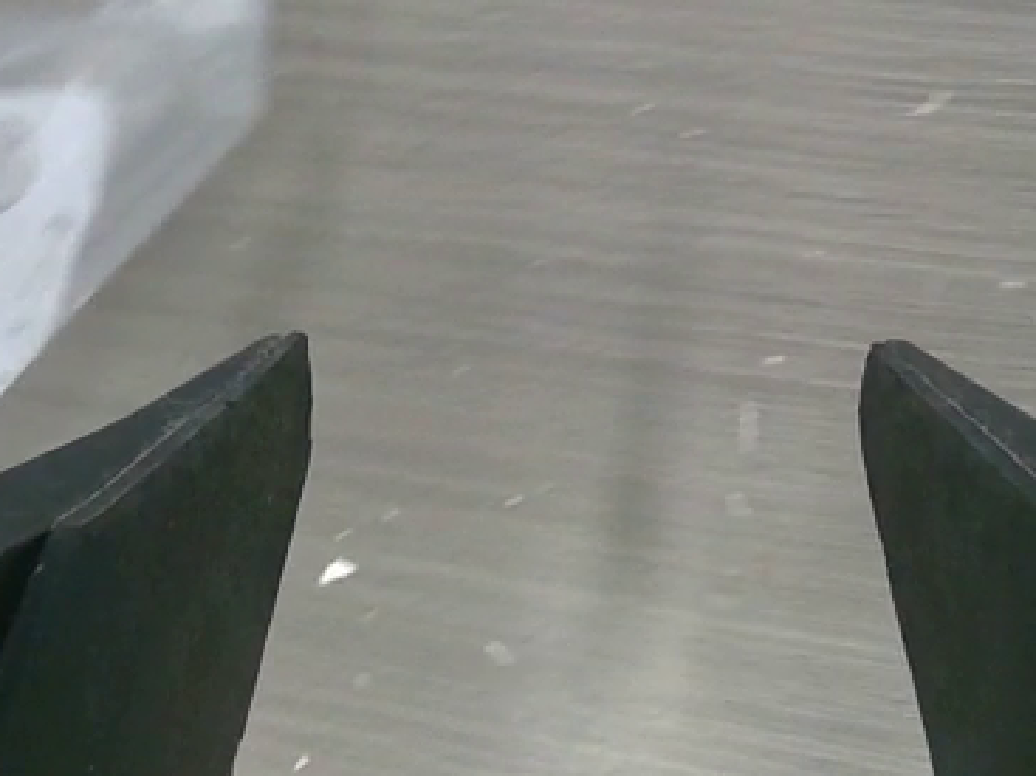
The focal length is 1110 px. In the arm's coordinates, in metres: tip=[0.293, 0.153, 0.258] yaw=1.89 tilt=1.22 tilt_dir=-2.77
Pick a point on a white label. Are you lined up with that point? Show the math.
White label: at (26, 165)
Where the gripper would land if lowered straight down: (695, 517)
Offset right in the image ≈ -0.271 m
Offset up in the image ≈ 0.143 m
Image right, in the arm's axes = (cos(yaw), sin(yaw)) = (cos(1.89), sin(1.89)) = (-0.314, 0.949)
Image up, in the arm's axes = (-sin(yaw), cos(yaw)) = (-0.949, -0.314)
Move = offset right × image right + offset up × image up = -0.271 × (-0.314, 0.949) + 0.143 × (-0.949, -0.314) = (-0.051, -0.302) m
New position = tip + move = (0.293, 0.153) + (-0.051, -0.302) = (0.242, -0.149) m
Length of the move = √((-0.051)² + (-0.302)²) = 0.306 m
Lined up (within 0.02 m)? 0.306 ≥ 0.02, so no
